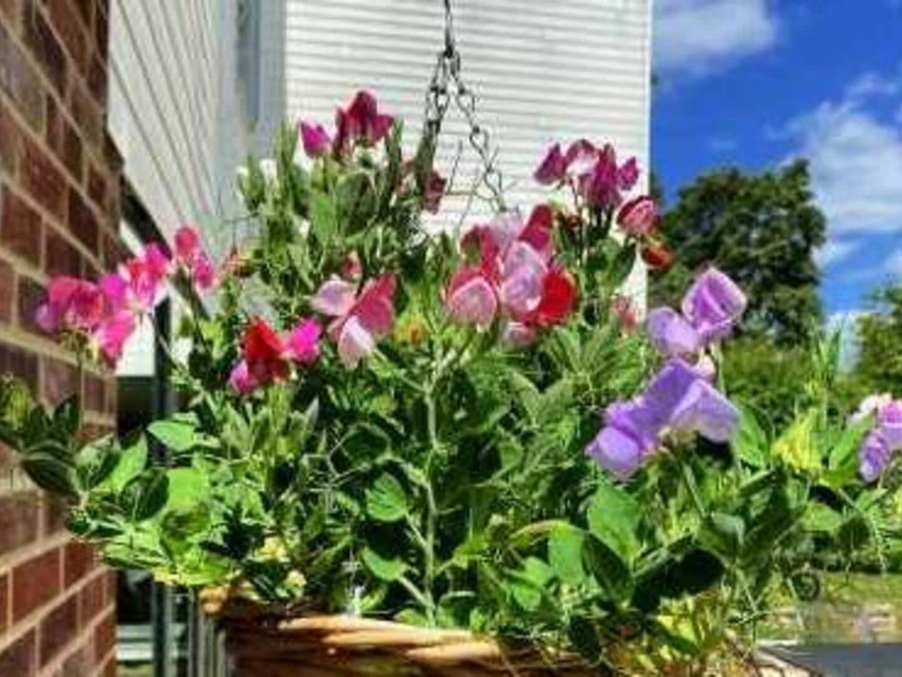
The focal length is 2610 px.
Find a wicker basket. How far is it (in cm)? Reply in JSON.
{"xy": [362, 647], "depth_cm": 144.8}
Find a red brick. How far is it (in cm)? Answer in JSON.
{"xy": [14, 71], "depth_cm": 205.5}
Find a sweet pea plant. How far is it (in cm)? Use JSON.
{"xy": [458, 418], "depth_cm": 158.1}
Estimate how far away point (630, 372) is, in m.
1.705
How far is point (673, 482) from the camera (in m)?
1.423
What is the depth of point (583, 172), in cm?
190.2
